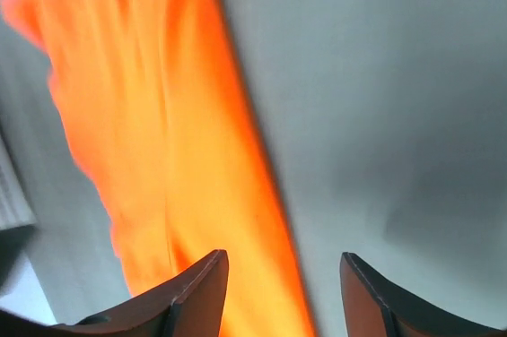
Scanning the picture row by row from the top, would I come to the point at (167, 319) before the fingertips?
No.
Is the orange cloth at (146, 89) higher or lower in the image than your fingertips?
The orange cloth at (146, 89) is higher in the image.
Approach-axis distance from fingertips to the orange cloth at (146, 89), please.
Around 11.9 centimetres forward.
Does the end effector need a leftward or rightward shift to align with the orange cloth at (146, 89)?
Should be left.
